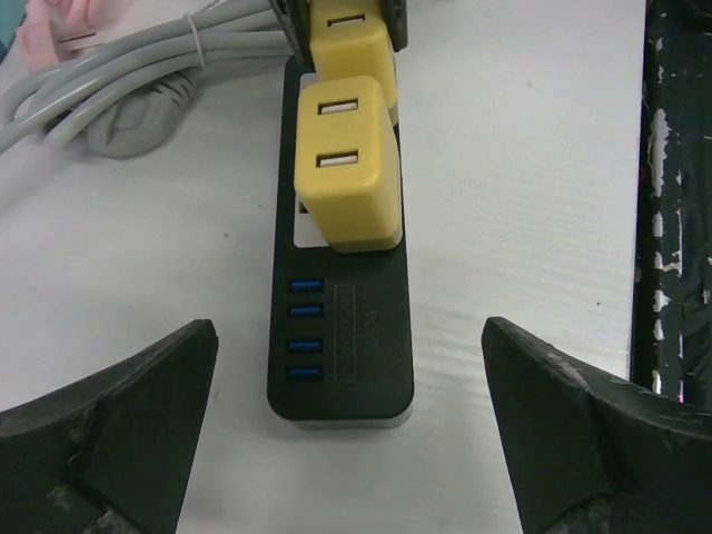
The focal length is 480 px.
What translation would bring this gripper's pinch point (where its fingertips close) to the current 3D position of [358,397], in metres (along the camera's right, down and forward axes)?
(0.003, 0.023, 0.006)

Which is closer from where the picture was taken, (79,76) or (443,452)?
(443,452)

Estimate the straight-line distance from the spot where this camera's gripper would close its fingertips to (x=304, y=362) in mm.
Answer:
23

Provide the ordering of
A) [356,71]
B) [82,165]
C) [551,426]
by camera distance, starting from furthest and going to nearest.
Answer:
[82,165] > [356,71] > [551,426]

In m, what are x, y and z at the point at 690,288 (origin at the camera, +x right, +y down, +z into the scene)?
(0.132, 0.009, 0.189)

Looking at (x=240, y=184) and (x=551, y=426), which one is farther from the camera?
(x=240, y=184)

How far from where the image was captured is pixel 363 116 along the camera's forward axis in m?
0.14

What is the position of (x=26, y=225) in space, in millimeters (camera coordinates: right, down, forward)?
(-156, -20, 225)

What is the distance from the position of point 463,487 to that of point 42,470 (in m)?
0.14

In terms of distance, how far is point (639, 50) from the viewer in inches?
9.34

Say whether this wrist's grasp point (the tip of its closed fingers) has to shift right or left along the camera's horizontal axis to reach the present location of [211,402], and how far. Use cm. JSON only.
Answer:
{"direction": "left", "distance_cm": 5.4}

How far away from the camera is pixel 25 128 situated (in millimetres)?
198

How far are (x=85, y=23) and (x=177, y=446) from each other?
0.807 feet

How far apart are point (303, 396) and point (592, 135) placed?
17.5 cm

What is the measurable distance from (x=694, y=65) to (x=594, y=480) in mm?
235

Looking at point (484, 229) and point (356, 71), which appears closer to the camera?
point (356, 71)

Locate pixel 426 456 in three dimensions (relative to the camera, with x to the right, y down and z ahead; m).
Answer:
(0.026, 0.069, 0.173)

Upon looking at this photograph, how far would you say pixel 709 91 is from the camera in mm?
223

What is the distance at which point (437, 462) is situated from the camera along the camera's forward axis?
17.3 centimetres

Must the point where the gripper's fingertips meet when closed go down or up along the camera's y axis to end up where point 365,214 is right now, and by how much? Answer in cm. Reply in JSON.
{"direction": "up", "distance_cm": 3.5}

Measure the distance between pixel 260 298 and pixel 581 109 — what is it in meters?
0.17

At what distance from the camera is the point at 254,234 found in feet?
0.70

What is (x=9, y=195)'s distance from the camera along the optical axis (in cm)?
23.3

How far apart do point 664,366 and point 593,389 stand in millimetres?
114

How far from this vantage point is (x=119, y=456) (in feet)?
0.28

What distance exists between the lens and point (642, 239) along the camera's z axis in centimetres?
19.9

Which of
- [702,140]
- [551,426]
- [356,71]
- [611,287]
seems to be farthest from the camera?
[702,140]
